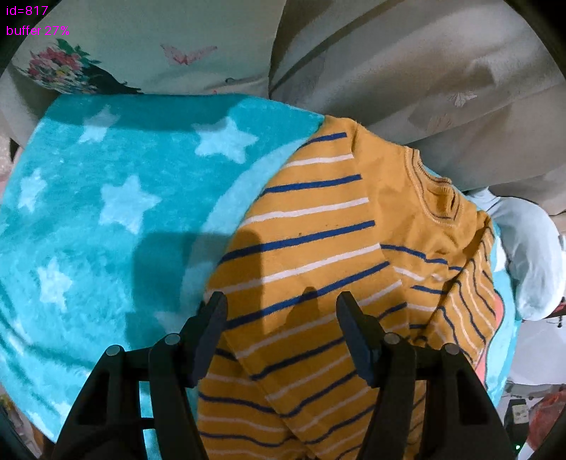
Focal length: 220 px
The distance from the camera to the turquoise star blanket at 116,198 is 5.0 in.
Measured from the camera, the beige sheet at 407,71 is 6.0 in away.
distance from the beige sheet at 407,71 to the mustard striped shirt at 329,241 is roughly 8.2 in
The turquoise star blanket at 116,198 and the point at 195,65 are 5.1 in apart.
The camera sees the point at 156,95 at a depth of 6.0 in.
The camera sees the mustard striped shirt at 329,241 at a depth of 6.3 in.
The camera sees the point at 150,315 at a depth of 4.7 in.
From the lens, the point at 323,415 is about 5.1 in away.
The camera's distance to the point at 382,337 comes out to 2.8 in.
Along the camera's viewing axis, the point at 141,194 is 5.2 in out.
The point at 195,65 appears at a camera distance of 5.2 in.
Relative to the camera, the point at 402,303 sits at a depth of 6.5 in.
